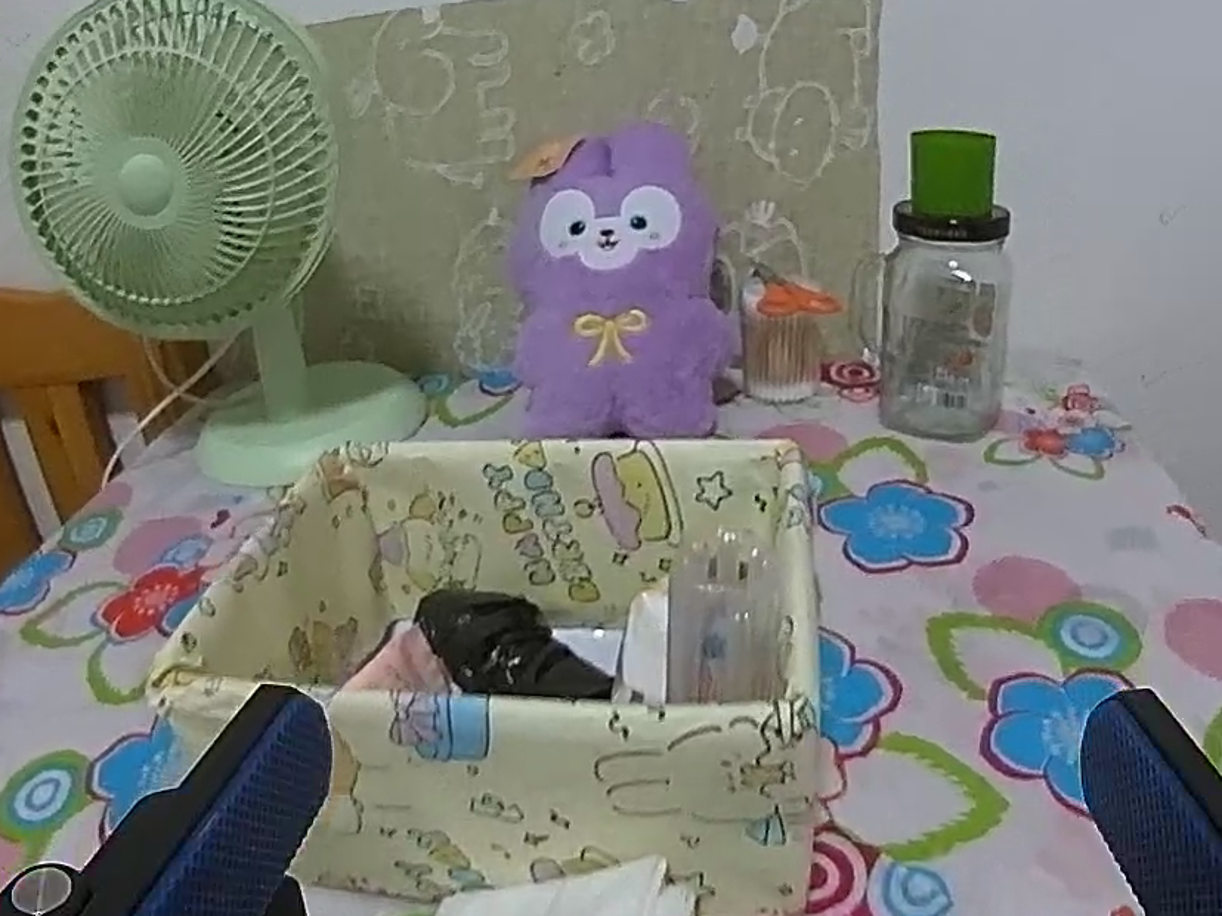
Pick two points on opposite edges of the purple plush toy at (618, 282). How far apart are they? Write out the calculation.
Actual size ≈ 12.5 cm
Opposite edges: (516, 288), (709, 277)
Size in the image = √((709 - 516)² + (288 - 277)²) = 193 px
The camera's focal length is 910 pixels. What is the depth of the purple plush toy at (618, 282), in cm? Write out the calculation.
Depth = focal length × actual size / size in the image = 910 × 12.5 / 193 = 58.9 cm
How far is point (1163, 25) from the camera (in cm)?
56.8
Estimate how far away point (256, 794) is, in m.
0.086
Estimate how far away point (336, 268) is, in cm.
67.4
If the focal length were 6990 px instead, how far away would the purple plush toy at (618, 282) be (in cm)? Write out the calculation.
Depth = focal length × actual size / size in the image = 6990 × 12.5 / 193 = 452.7 cm
